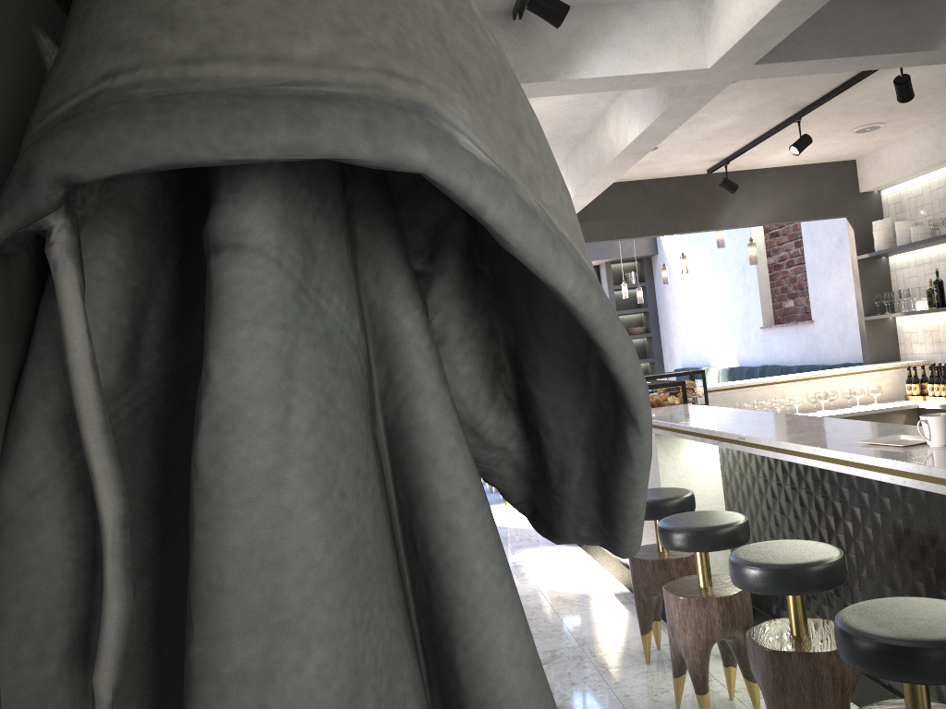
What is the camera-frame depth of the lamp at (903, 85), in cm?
446.3
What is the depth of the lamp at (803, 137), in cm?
555.1
